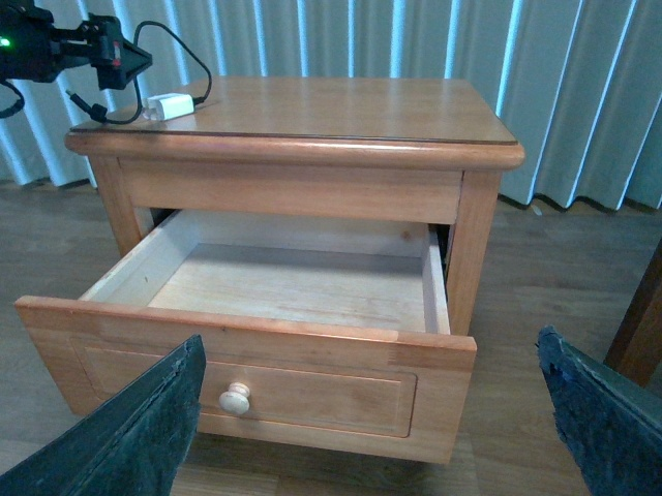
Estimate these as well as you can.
| the spot at (593, 101)–the drawer seen at (310, 388) distance | 1242 mm |
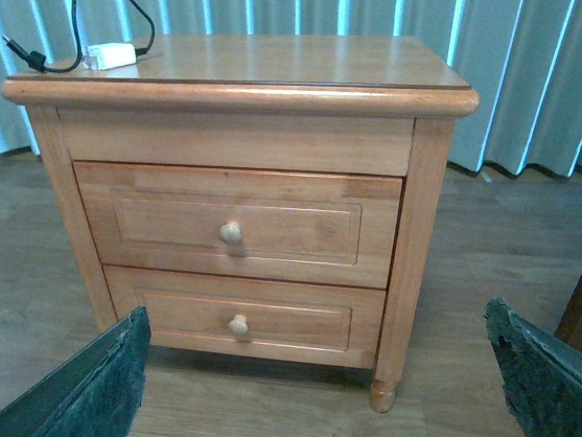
| the drawer seen at (287, 224)–the spot at (56, 327) distance | 567 mm |
